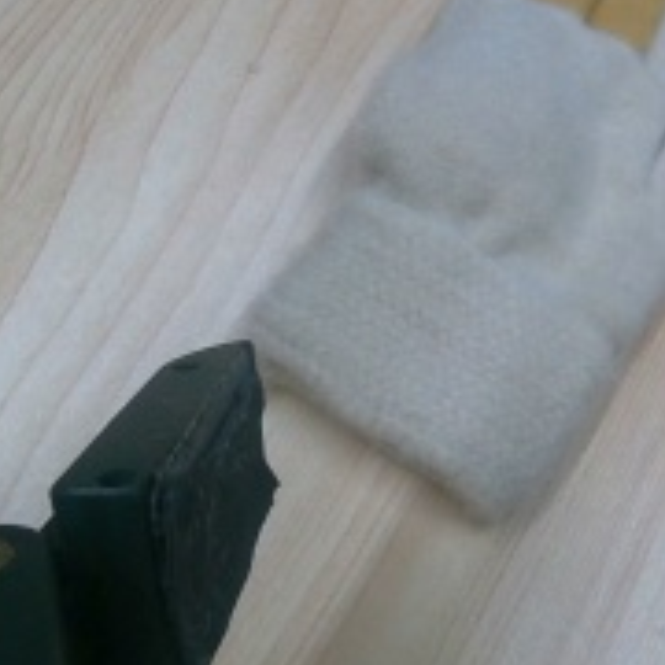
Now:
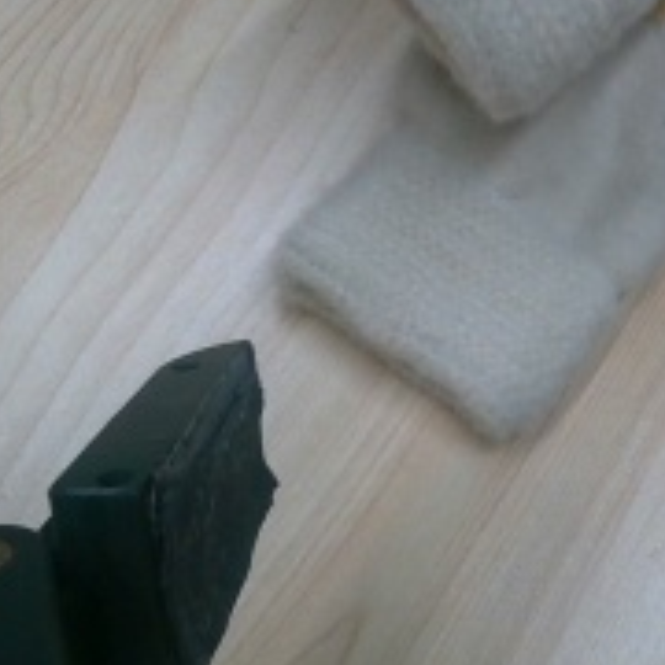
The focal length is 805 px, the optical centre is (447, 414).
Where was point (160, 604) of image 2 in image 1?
on the gripper
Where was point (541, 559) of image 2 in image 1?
[543, 647]
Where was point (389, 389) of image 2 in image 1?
[373, 468]
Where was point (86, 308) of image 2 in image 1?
[41, 395]
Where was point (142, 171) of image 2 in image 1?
[95, 238]
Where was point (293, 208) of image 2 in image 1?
[261, 271]
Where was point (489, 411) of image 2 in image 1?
[481, 493]
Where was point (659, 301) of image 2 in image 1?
[657, 352]
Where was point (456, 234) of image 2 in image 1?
[437, 299]
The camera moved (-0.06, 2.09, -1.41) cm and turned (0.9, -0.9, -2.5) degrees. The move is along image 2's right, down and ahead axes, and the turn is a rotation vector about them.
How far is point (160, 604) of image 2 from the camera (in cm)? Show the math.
In image 1: it moves with the camera, so can't triangulate
Depth by eye ≈ 7.6 cm
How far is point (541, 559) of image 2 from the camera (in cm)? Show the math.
In image 1: (543, 647)
Lens distortion: small
Without the rotation = (543, 647) rotated by (-0.9, 0.9, 2.5) degrees = (546, 666)
Disparity in y = 666 - 559 = 107 px
Pixels from centre = 666 - 414 = 252 px
Depth = (focal length * move down - pixels from centre * move ahead) / disparity = (805 * 2.09 - 252 * (-1.41)) / 107 = (1682.45 - (-355.32)) / 107 = 2037.77 / 107 = 19.0 cm
